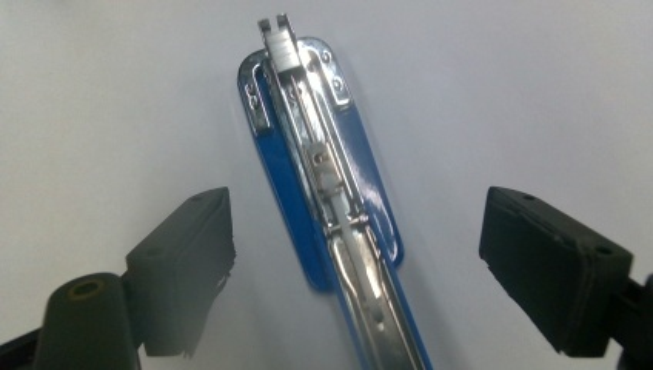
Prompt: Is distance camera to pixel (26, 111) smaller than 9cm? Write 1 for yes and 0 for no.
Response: 0

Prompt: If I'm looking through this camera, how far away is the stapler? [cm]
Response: 14.3cm.

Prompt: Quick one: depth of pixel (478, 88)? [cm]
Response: Depth: 18.7cm.

